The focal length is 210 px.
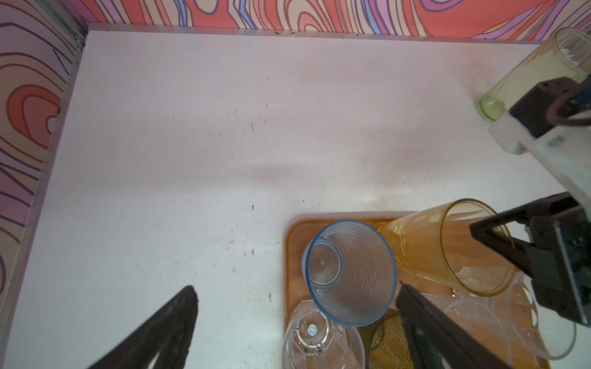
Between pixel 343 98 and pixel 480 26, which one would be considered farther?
pixel 480 26

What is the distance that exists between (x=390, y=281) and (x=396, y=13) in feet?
1.744

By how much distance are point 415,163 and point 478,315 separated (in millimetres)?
229

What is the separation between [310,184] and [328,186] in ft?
0.102

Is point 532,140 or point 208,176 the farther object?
point 208,176

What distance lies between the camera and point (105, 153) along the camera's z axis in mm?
334

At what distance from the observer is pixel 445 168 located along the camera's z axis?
1.272ft

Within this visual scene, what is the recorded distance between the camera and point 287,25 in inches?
18.25

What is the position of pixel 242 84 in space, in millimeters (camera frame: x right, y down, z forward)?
(-106, -174, 398)

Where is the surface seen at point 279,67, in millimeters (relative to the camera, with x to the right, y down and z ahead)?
(-37, -216, 419)

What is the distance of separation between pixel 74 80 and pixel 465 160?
74.3 centimetres

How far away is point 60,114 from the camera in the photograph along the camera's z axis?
1.274 ft

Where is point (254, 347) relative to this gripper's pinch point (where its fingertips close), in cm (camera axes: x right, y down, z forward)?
(-5.7, 15.8, 18.5)

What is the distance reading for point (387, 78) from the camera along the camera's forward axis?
43.8 cm

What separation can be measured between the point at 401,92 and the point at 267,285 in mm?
428

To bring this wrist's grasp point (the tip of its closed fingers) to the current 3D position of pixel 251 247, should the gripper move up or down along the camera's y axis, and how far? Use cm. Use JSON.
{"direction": "down", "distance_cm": 4.3}

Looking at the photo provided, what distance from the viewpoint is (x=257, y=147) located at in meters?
0.363

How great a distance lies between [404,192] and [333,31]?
1.249 feet

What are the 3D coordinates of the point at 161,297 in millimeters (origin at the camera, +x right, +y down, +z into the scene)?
(-188, 150, 285)

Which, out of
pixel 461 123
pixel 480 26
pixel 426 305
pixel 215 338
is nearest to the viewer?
pixel 426 305

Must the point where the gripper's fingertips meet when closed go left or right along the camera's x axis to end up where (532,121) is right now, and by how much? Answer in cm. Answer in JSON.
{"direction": "right", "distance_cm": 17.6}

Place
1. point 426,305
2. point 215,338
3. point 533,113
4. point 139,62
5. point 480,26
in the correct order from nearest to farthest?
point 426,305, point 533,113, point 215,338, point 139,62, point 480,26

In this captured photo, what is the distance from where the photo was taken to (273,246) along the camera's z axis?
0.318 meters

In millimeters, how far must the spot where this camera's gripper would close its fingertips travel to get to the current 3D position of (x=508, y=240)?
232

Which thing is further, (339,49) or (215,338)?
(339,49)

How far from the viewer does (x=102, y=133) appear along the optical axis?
343 mm

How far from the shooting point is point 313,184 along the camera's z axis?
354 mm
